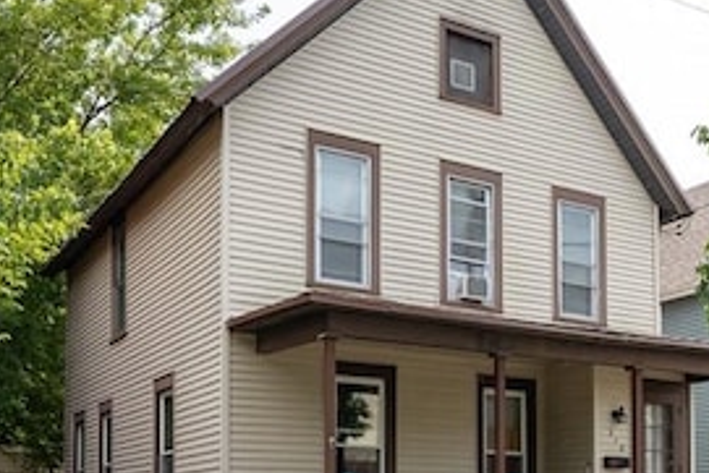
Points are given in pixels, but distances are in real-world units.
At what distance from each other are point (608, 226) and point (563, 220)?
0.79m

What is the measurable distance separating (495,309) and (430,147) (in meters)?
2.27

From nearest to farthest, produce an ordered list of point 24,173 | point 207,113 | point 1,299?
1. point 24,173
2. point 207,113
3. point 1,299

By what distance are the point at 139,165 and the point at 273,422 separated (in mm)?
4378

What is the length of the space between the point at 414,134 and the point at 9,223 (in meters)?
6.47

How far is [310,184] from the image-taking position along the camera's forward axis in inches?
565

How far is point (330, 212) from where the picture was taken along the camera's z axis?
14.5 m

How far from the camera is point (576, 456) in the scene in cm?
1559

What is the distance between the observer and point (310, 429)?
46.2 feet

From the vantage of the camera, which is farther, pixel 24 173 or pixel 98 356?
pixel 98 356

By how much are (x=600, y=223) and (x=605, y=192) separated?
1.63 ft

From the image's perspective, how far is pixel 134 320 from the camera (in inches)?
689

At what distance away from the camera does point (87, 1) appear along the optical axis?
23146 millimetres

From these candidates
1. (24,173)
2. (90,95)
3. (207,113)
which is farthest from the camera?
(90,95)

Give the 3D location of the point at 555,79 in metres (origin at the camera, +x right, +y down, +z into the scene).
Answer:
(2.86, -2.22, 16.36)

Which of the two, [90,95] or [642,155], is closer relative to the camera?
[642,155]

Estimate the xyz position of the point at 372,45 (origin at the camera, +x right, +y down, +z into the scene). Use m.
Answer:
(0.27, -2.41, 15.11)

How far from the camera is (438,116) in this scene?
15347 millimetres

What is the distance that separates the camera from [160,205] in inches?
645

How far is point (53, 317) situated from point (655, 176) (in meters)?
12.3

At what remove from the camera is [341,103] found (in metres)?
14.8

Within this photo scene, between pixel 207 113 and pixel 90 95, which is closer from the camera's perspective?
pixel 207 113

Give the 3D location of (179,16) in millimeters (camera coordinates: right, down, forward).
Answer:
(-3494, -4442, 24982)
